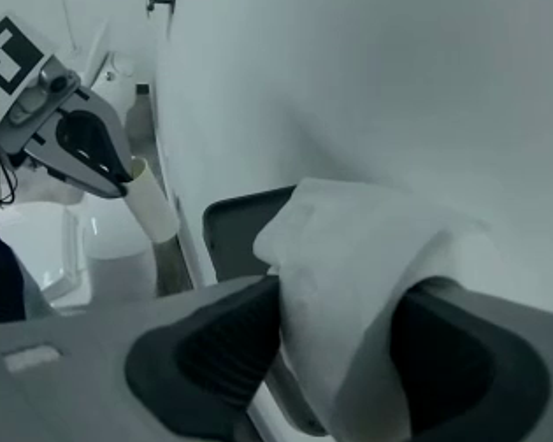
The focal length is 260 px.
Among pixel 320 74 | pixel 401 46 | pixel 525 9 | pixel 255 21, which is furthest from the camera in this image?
pixel 255 21

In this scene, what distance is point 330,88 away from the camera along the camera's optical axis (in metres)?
0.192

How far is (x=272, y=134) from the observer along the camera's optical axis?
28.6 cm

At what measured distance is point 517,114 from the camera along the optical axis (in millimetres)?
87

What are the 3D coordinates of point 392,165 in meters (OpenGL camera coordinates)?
(0.077, 0.035, -0.163)

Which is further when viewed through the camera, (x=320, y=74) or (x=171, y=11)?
(x=171, y=11)

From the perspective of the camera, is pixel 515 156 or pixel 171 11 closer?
pixel 515 156

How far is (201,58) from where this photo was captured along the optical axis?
45.7 cm

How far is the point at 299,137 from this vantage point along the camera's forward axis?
246 millimetres

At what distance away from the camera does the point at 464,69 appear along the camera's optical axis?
101 millimetres

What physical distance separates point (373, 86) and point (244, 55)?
22.0 centimetres

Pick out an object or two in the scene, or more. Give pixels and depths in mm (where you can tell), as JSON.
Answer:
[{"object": "old tube", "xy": [150, 202], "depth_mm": 287}, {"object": "holder", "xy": [232, 232], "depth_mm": 215}, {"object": "new roll", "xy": [351, 270]}]

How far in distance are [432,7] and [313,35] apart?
11.5 cm

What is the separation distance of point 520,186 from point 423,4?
4.66 inches

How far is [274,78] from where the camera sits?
0.845ft

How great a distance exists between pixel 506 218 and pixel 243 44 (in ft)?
1.128

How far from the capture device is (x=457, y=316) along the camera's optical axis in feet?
0.239

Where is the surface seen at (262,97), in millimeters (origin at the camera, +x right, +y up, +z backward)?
(-20, 142, -289)
